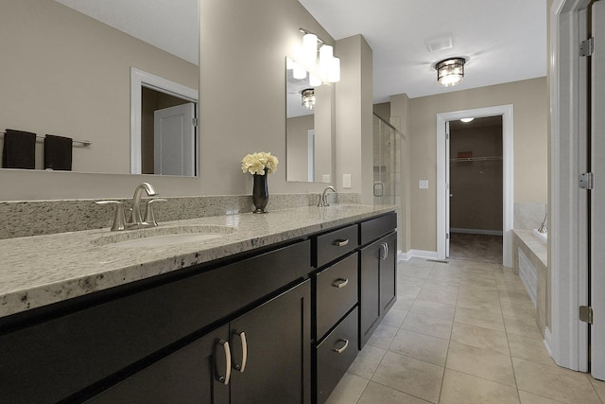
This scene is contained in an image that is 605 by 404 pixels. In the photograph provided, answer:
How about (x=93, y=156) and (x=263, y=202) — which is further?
(x=263, y=202)

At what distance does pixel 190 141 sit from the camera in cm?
132

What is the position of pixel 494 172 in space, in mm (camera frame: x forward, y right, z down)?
(6062, 4184, -637)

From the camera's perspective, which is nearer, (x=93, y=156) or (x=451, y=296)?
(x=93, y=156)

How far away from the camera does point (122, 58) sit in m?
1.03

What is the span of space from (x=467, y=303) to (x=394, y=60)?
2549 mm

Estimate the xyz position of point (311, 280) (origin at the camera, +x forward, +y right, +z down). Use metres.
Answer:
(1.07, 0.03, 0.30)

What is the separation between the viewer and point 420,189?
421cm

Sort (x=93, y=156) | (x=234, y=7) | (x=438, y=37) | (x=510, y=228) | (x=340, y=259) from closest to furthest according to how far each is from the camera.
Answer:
1. (x=93, y=156)
2. (x=340, y=259)
3. (x=234, y=7)
4. (x=438, y=37)
5. (x=510, y=228)

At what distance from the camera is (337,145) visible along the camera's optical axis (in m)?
2.65

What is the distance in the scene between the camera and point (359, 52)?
2.54 meters

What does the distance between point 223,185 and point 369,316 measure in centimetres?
113

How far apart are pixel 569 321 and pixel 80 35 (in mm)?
2579

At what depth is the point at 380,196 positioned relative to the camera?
346 cm

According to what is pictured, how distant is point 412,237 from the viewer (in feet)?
14.0

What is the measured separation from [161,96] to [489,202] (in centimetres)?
684

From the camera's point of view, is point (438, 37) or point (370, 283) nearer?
point (370, 283)

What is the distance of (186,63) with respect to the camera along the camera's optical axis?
1291 millimetres

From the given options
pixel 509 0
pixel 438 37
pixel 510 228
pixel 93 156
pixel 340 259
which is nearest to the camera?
pixel 93 156

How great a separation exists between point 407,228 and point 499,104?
2.05 metres

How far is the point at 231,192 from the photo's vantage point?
1544 mm

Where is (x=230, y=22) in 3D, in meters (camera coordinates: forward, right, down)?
(1.51, -0.39, -0.98)

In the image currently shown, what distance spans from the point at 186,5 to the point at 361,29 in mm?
1689
